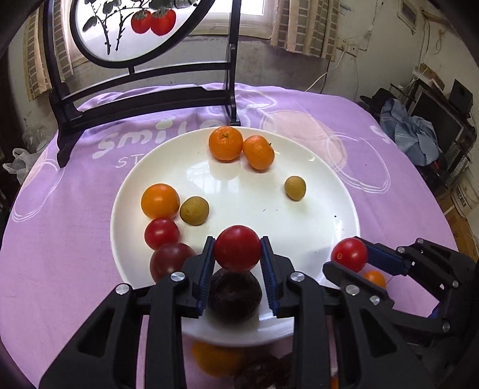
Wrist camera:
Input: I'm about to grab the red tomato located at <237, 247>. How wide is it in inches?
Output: 1.1 inches
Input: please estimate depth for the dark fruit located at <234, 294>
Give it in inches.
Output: 4.8 inches
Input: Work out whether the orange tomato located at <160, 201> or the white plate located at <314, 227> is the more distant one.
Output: the white plate
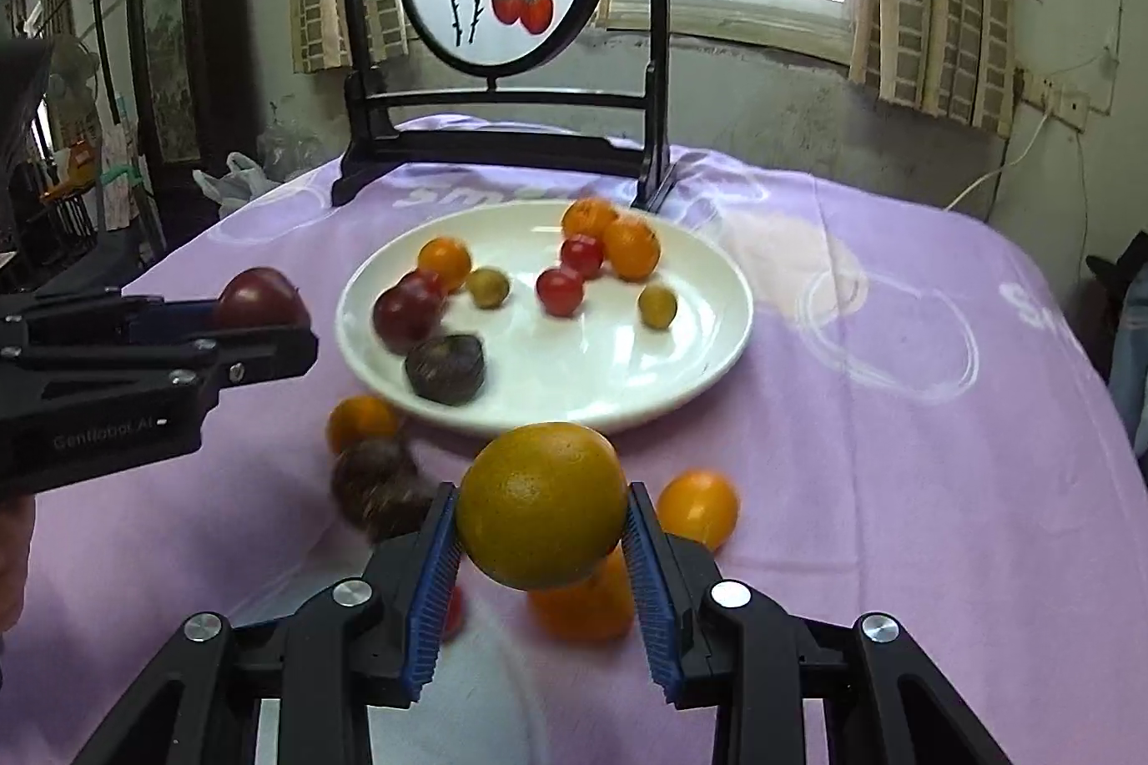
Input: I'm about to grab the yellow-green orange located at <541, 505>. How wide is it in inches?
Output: 1.5 inches
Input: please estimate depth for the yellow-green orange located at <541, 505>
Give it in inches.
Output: 4.0 inches
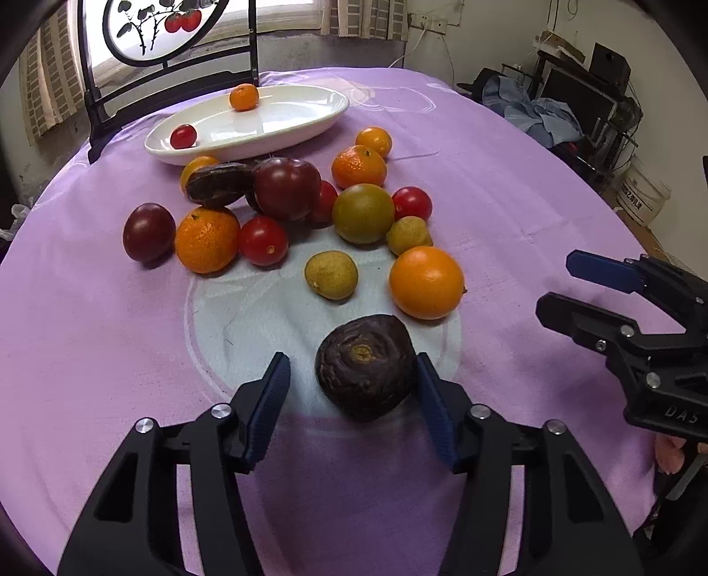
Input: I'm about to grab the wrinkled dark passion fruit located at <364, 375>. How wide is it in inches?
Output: 1.6 inches
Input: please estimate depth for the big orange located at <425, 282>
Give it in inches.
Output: 4.8 inches
